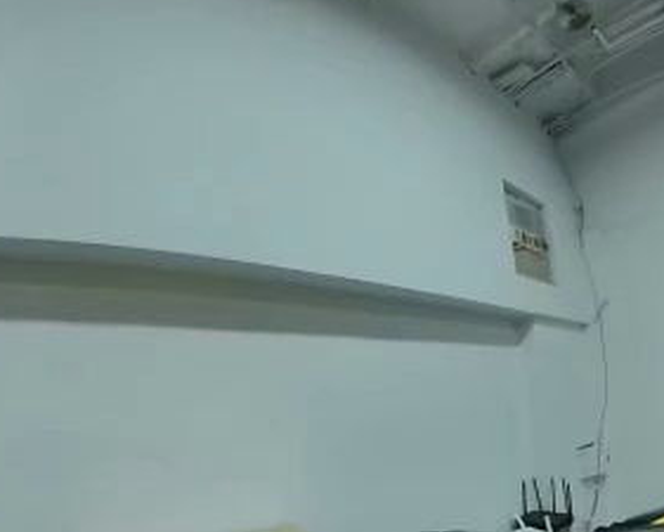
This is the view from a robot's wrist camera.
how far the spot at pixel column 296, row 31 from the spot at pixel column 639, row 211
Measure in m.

Approx. 2.02 m.

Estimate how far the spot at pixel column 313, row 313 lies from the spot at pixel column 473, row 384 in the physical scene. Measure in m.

Approx. 0.78 m.

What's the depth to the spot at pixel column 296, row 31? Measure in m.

Approx. 1.33 m.

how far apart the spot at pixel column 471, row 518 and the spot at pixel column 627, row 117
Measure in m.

Approx. 2.55 m.

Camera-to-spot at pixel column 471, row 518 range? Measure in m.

Approx. 1.14 m.

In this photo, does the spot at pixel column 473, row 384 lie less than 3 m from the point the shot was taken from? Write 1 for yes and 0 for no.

1

